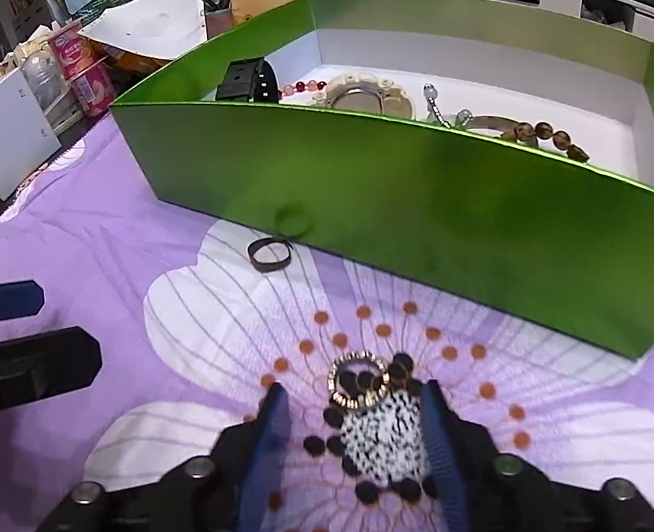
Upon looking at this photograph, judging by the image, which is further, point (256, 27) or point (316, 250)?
point (256, 27)

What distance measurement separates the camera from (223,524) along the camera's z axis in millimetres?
61

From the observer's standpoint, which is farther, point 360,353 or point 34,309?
point 34,309

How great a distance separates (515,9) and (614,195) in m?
0.21

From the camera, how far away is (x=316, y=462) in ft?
0.39

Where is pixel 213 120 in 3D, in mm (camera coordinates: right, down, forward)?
(-46, -59, 147)

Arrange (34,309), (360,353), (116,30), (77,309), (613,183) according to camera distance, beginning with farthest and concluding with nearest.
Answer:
1. (116,30)
2. (77,309)
3. (34,309)
4. (360,353)
5. (613,183)

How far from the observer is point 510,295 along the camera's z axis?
0.13 metres

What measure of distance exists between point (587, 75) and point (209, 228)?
0.895ft

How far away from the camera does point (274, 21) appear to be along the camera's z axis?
0.866 feet

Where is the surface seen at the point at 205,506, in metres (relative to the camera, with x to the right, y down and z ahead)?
(-0.026, 0.048, 0.067)

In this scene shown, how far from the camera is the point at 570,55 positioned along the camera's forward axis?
0.21 metres

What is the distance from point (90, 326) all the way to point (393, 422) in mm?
159

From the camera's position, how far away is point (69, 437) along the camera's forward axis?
0.14 m

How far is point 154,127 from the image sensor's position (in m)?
0.17

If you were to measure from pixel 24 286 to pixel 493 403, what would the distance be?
0.23m

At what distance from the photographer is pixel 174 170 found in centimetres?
19.5

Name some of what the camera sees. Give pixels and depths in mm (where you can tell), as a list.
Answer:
- dark ring (271, 255)
- gold ring (360, 400)
- black watch strap (249, 81): 198 mm
- green box (424, 197): 122 mm
